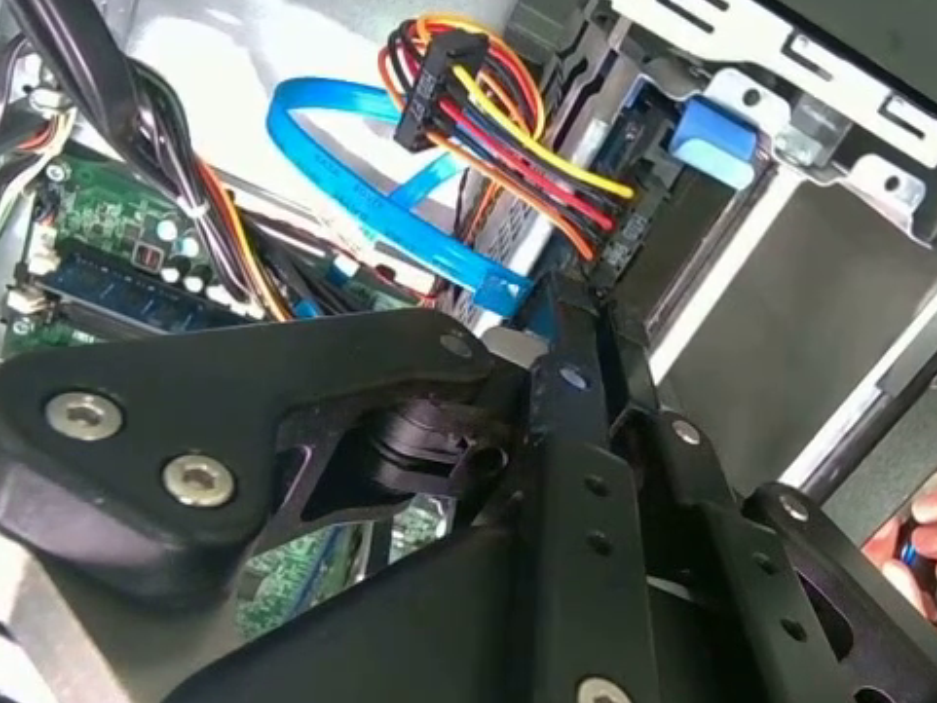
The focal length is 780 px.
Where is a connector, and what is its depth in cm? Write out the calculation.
Location: (458, 47)
Edge pixels: (410, 151), (467, 31)
Size in the image = sqrt((467 - 410)^2 + (151 - 31)^2) = 133 px
Real size ≈ 2.6 cm
Distance from the camera = focal length * real size / size in the image = 780 * 2.6 / 133 = 15.2 cm
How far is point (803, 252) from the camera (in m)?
0.25
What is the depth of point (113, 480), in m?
0.07
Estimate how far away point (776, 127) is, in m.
0.15
